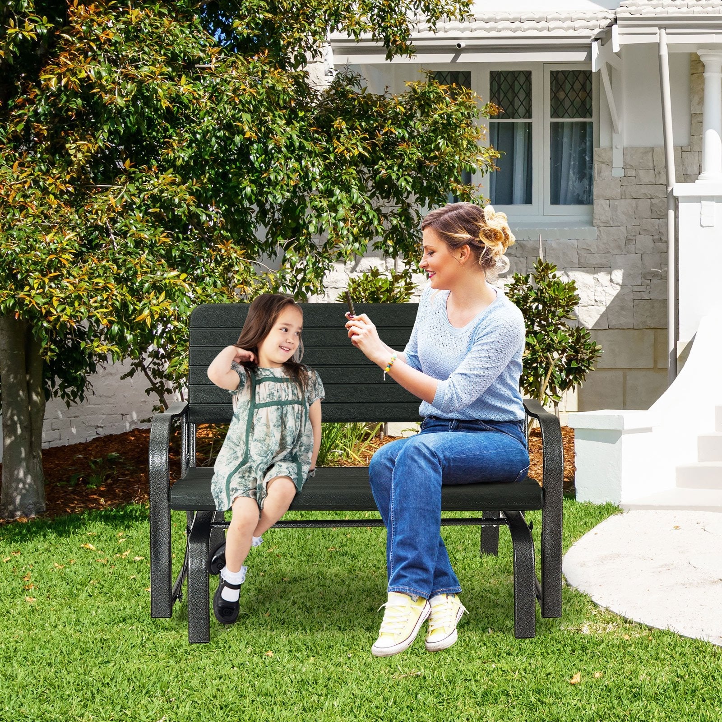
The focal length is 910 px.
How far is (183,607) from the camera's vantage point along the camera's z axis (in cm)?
379

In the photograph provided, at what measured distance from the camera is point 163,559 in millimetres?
3436

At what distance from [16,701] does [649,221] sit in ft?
26.6

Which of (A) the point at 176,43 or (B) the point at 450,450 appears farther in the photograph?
(A) the point at 176,43

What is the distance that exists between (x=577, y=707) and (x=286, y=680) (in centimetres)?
94

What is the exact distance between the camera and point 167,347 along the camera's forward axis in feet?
20.3

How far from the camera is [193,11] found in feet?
18.9

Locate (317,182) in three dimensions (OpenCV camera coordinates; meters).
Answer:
(-0.26, -1.10, 5.56)

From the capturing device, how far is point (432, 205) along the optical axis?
688cm

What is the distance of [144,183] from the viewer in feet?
17.2

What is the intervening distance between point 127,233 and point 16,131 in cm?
94

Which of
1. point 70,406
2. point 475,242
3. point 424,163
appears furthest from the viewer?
point 70,406

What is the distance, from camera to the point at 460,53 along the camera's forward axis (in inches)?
358

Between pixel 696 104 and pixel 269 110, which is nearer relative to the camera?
pixel 269 110

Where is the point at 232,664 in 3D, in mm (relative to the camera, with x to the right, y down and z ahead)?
(-449, 1061, 3172)

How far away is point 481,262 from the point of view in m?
3.32

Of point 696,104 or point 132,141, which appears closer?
point 132,141

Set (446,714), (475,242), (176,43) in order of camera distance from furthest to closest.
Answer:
(176,43) → (475,242) → (446,714)

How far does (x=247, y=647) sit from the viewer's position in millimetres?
3320

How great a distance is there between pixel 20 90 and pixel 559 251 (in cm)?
570

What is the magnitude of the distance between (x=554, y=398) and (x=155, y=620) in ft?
17.4

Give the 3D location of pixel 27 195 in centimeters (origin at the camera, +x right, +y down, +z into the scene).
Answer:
(-177, -88, 482)

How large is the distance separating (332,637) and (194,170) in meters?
3.14
